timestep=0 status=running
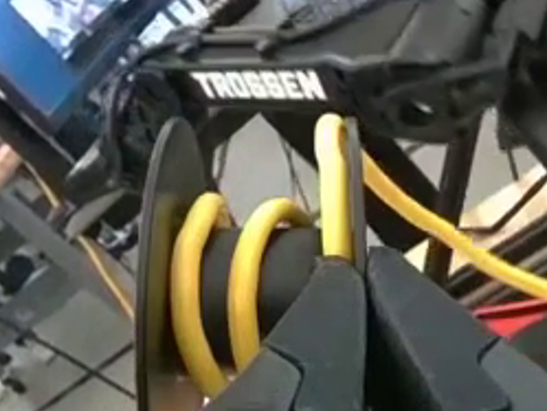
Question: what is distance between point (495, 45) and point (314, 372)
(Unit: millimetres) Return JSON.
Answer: {"estimate_mm": 288}

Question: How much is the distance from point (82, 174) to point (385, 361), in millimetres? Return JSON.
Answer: {"estimate_mm": 1068}

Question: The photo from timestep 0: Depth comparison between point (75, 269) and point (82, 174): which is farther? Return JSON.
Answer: {"estimate": "point (75, 269)"}

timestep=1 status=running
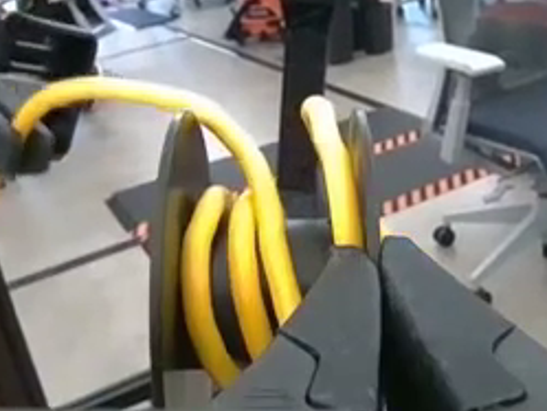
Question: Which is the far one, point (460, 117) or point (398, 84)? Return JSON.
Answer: {"estimate": "point (398, 84)"}

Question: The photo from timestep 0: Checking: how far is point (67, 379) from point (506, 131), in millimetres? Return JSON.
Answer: {"estimate_mm": 3368}

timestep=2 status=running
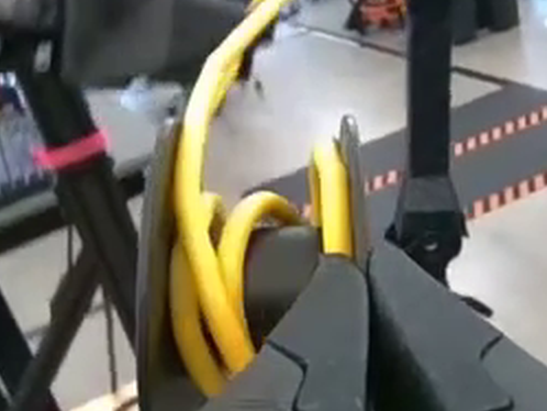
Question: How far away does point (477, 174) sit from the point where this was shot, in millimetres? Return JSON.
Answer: {"estimate_mm": 2609}

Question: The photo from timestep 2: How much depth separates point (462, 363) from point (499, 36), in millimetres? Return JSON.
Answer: {"estimate_mm": 4028}

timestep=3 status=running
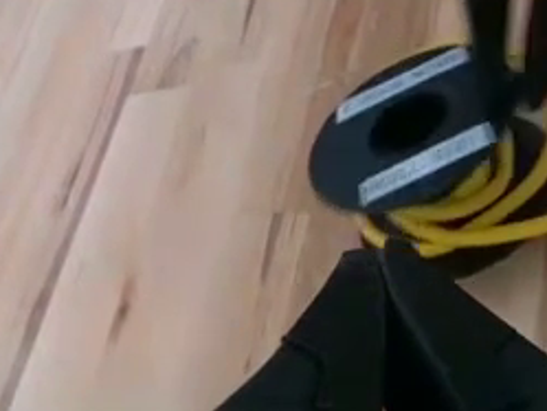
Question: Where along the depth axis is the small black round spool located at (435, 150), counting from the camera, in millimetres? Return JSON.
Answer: {"estimate_mm": 194}

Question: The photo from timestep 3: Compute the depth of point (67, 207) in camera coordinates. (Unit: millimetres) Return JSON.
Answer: {"estimate_mm": 365}

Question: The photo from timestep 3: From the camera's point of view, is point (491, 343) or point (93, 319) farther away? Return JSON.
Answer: {"estimate": "point (93, 319)"}

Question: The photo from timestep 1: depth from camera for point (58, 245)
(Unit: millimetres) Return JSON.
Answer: {"estimate_mm": 2719}

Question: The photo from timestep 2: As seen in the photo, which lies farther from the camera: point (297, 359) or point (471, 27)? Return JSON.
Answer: {"estimate": "point (471, 27)"}

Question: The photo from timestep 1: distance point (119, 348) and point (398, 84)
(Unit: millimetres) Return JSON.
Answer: {"estimate_mm": 2302}

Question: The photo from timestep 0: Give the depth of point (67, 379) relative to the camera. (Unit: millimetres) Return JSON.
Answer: {"estimate_mm": 3428}

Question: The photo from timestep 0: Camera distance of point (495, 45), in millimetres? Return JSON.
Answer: {"estimate_mm": 322}

